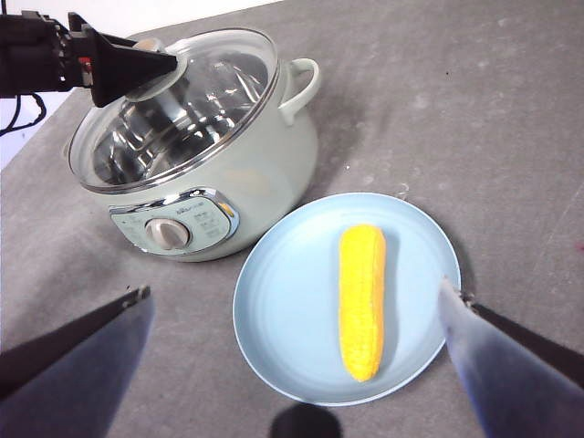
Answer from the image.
Query: Along the tool's pointing axis, how far past the tip is the light-blue plate at 284,311, in mm? Tell me briefly.
Result: 209 millimeters from the fingertips.
Query: Along the tool's pointing axis, how far past the tip is the corn at 362,302, in mm? Tell me briefly.
Result: 160 millimeters from the fingertips.
Query: how do i move the hand so it points straight at the corn at 362,302, left/right and up/down
Measure in mm. Tell me briefly.
Result: Approximately 50 millimeters right and 106 millimeters down.
Query: Which side would I find the light-blue plate at 284,311 on relative to my fingers, left or right? Tell me briefly.
Result: That's left.
Query: Hand frame: the light-blue plate at 284,311's up/down offset from the tool axis, in mm? Tell me briefly.
Result: Jog 147 millimeters down.
